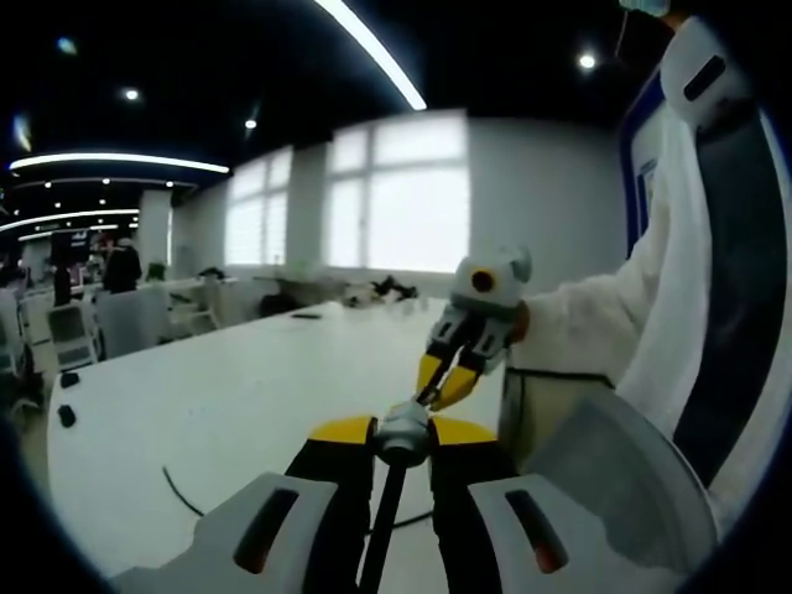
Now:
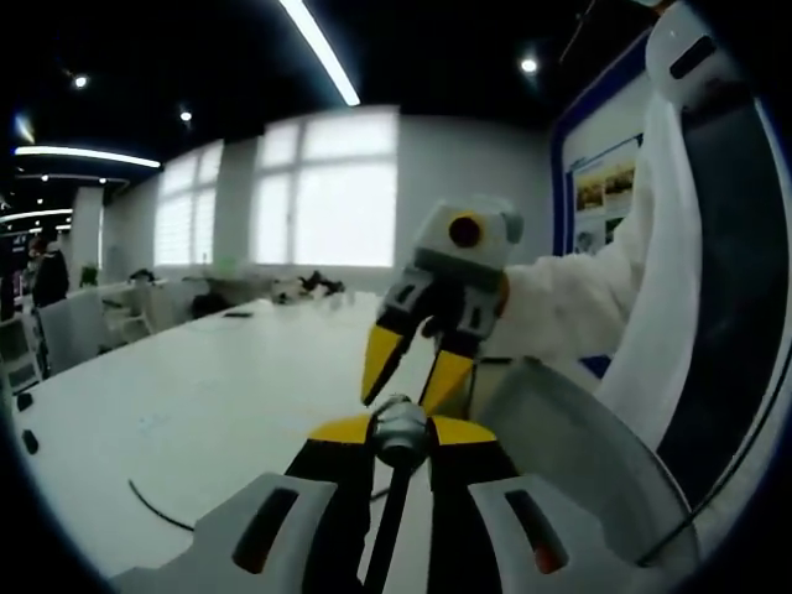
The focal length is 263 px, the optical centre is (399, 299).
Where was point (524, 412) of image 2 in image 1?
[591, 445]
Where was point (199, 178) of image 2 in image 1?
[270, 183]
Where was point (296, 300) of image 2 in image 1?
[367, 303]
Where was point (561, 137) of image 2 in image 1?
[629, 135]
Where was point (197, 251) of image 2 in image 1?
[269, 253]
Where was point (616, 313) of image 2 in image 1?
moved
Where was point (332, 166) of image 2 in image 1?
[403, 171]
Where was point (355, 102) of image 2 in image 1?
[421, 106]
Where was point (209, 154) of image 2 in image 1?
[279, 159]
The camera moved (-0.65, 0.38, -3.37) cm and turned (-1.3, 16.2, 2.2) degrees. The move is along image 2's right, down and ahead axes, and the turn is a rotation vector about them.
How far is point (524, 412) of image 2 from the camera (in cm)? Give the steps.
Same point in image 1: (591, 445)
Lens distortion: too large to triangulate
Depth by eye ≈ 27.7 cm
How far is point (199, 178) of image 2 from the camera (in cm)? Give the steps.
Same point in image 1: (270, 183)
Lens distortion: too large to triangulate
Depth by eye ≈ 245.5 cm
